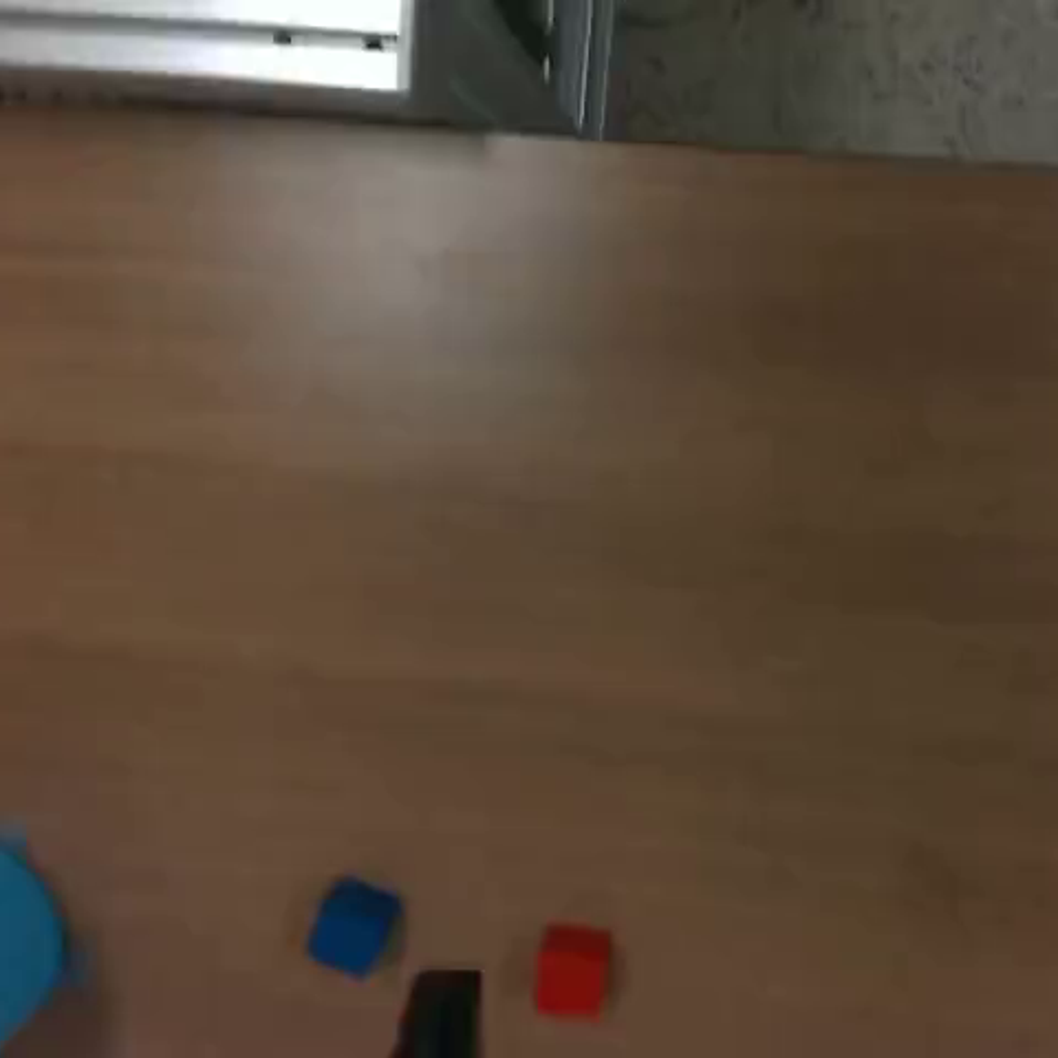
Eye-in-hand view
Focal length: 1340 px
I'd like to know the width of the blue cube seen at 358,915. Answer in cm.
Approximately 2.8 centimeters
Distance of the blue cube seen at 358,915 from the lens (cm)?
Approximately 51.8 centimeters
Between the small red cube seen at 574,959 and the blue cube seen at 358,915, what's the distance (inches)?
Approximately 3.3 inches
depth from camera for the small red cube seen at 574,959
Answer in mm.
Approximately 509 millimeters
